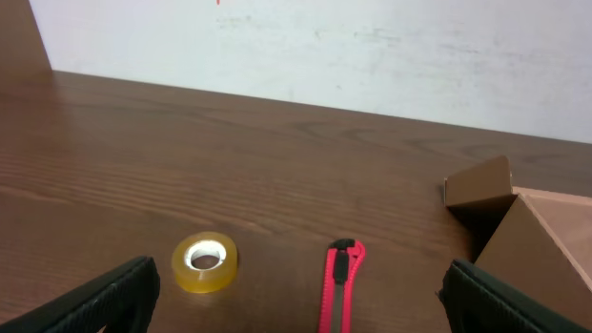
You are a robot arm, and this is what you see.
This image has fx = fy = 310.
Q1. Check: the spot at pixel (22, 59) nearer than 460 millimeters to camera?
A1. Nope.

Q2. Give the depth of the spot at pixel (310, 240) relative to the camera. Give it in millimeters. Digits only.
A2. 326

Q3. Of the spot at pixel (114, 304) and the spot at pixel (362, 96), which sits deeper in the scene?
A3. spot at pixel (362, 96)

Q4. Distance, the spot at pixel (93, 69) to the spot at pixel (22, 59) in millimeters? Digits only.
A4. 116

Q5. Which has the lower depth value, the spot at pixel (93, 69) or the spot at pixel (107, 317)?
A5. spot at pixel (107, 317)

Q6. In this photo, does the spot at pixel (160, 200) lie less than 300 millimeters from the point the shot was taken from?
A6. Nope.

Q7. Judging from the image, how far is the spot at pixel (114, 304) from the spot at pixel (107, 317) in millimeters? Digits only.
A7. 3

